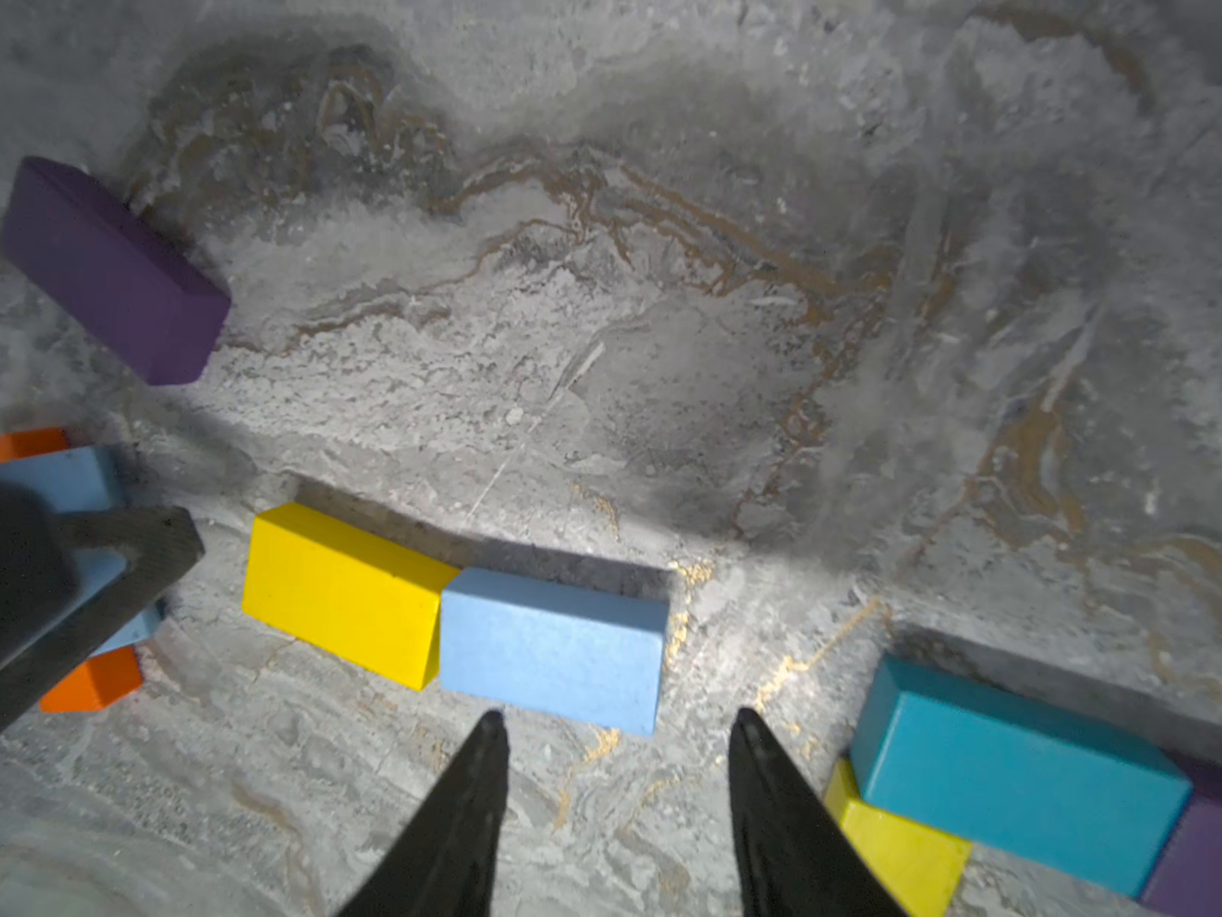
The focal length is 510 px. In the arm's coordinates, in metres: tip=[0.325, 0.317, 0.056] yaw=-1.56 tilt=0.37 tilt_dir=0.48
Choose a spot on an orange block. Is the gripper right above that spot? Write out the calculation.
Orange block: pixel (103, 679)
Where the gripper would land: (651, 655)
Gap right in the picture ≈ -0.184 m
Gap up in the picture ≈ -0.032 m
Picture right, in the arm's axes = (cos(yaw), sin(yaw)) = (cos(-1.56), sin(-1.56)) = (0.011, -1.000)
Picture up, in the arm's axes = (-sin(yaw), cos(yaw)) = (1.000, 0.011)
Move = gap right · picture right + gap up · picture up = -0.184 · (0.011, -1.000) + (-0.032) · (1.000, 0.011) = (-0.034, 0.184) m
Goal = tip + move = (0.325, 0.317) + (-0.034, 0.184) = (0.291, 0.501) m
Distance to move = √((-0.034)² + 0.184²) = 0.187 m
Lined up (within 0.02 m)? 0.187 ≥ 0.02, so no
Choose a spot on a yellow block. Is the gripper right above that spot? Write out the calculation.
Yellow block: pixel (337, 587)
Where the gripper would land: (651, 655)
Gap right in the picture ≈ -0.086 m
Gap up in the picture ≈ 0.009 m
Picture right, in the arm's axes = (cos(yaw), sin(yaw)) = (cos(-1.56), sin(-1.56)) = (0.011, -1.000)
Picture up, in the arm's axes = (-sin(yaw), cos(yaw)) = (1.000, 0.011)
Move = gap right · picture right + gap up · picture up = -0.086 · (0.011, -1.000) + 0.009 · (1.000, 0.011) = (0.008, 0.086) m
Goal = tip + move = (0.325, 0.317) + (0.008, 0.086) = (0.333, 0.403) m
Distance to move = √(0.008² + 0.086²) = 0.086 m
Lined up (within 0.02 m)? 0.086 ≥ 0.02, so no
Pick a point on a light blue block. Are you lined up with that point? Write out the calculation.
Light blue block: pixel (1009, 772)
Where the gripper would land: (651, 655)
Gap right in the picture ≈ 0.081 m
Gap up in the picture ≈ -0.018 m
Picture right, in the arm's axes = (cos(yaw), sin(yaw)) = (cos(-1.56), sin(-1.56)) = (0.011, -1.000)
Picture up, in the arm's axes = (-sin(yaw), cos(yaw)) = (1.000, 0.011)
Move = gap right · picture right + gap up · picture up = 0.081 · (0.011, -1.000) + (-0.018) · (1.000, 0.011) = (-0.017, -0.081) m
Goal = tip + move = (0.325, 0.317) + (-0.017, -0.081) = (0.308, 0.236) m
Distance to move = √((-0.017)² + (-0.081)²) = 0.083 m
Lined up (within 0.02 m)? 0.083 ≥ 0.02, so no
